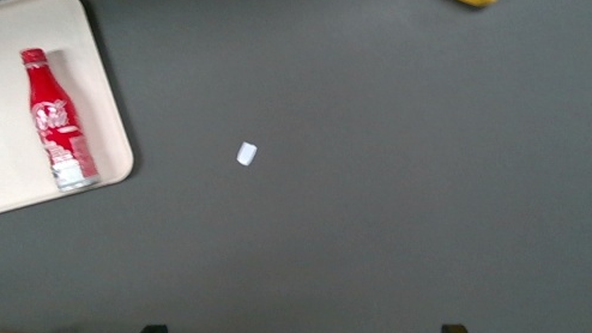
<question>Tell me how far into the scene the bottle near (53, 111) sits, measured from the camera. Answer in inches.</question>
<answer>about 23.7 in</answer>
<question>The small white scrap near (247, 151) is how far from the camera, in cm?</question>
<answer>about 65.3 cm</answer>
